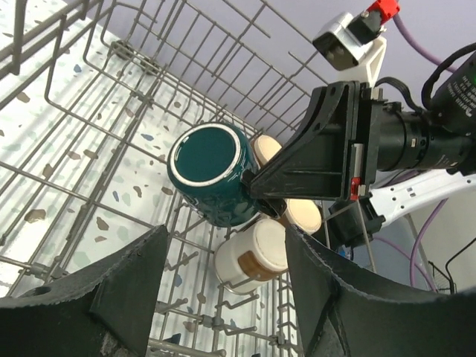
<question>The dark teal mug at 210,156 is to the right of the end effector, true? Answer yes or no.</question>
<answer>no</answer>
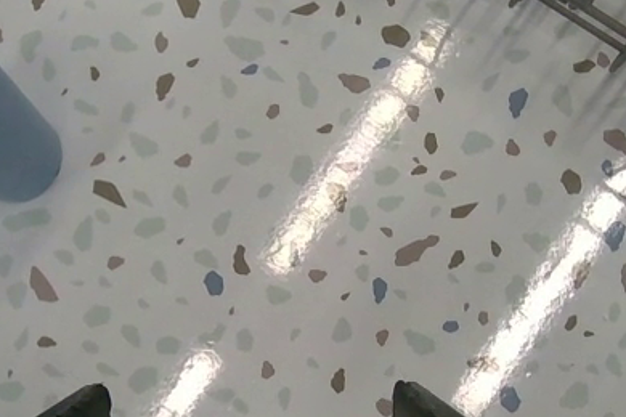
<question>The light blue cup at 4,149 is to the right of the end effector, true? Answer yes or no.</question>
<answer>no</answer>
